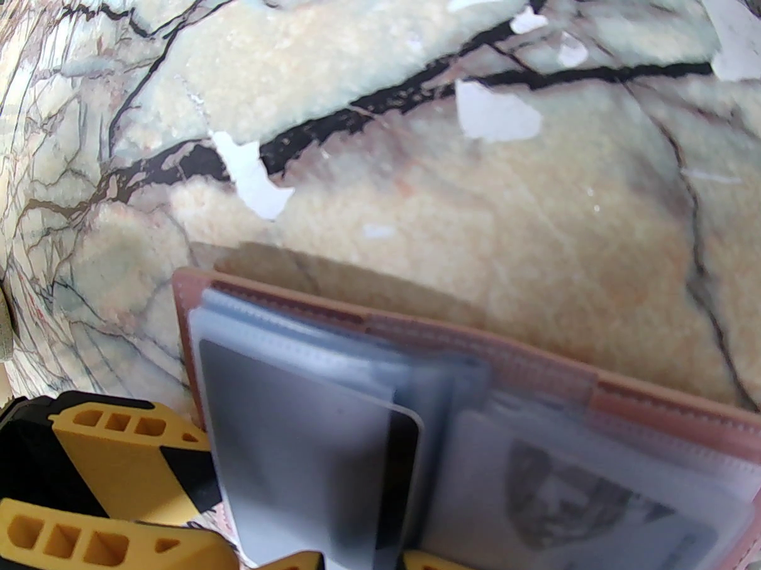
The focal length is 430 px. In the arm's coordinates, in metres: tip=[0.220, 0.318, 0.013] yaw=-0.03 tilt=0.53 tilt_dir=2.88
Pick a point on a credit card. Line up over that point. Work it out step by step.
Credit card: pixel (404, 478)
Spot straight below the gripper: (372, 534)
Gap right in the image: about 0.009 m
Gap up in the image: about 0.025 m
Image right, in the arm's axes = (cos(yaw), sin(yaw)) = (cos(-0.03), sin(-0.03)) = (1.000, -0.030)
Image up, in the arm's axes = (-sin(yaw), cos(yaw)) = (0.030, 1.000)
Move = gap right * image right + gap up * image up = 0.009 * (1.000, -0.030) + 0.025 * (0.030, 1.000) = (0.010, 0.025) m
New position = tip + move = (0.220, 0.318) + (0.010, 0.025) = (0.230, 0.343) m
Length of the move = sqrt(0.010^2 + 0.025^2) = 0.027 m
Lined up before moving (within 0.02 m)? 0.027 >= 0.02, so no
